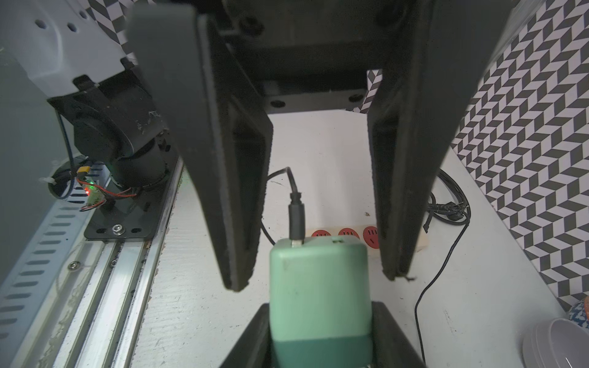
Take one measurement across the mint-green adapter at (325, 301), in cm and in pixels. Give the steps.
True size ≈ 3.7 cm
Endpoints: (270, 302), (370, 301)
Size in the image = √((370 - 270)² + (302 - 301)²) = 100 px
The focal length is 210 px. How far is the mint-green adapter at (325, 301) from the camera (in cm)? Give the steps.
Depth = focal length · true size / size in the image = 210 · 3.7 / 100 = 7.8 cm
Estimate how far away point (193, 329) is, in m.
0.235
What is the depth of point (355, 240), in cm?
8.1
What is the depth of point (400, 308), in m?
0.313
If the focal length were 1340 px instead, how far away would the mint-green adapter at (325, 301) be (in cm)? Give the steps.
Depth = focal length · true size / size in the image = 1340 · 3.7 / 100 = 49.6 cm
